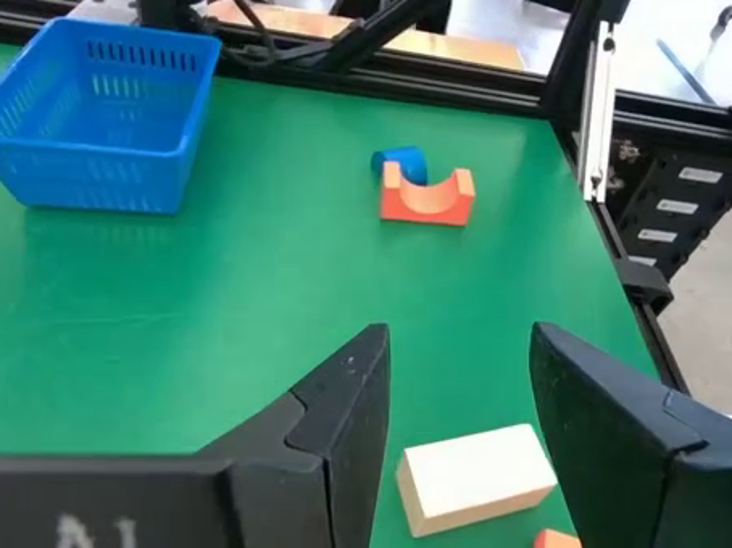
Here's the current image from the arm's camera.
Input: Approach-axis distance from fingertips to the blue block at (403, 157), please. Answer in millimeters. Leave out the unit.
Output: 279
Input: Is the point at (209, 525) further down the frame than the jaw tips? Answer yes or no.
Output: Yes
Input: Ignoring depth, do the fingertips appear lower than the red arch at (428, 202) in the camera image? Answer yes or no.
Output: Yes
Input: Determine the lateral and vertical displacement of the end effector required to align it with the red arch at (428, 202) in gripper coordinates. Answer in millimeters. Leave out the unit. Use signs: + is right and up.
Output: [3, -28]
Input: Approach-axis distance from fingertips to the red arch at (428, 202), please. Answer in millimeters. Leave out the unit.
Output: 256
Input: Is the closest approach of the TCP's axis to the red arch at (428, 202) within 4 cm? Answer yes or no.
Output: Yes
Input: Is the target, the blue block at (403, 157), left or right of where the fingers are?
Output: left
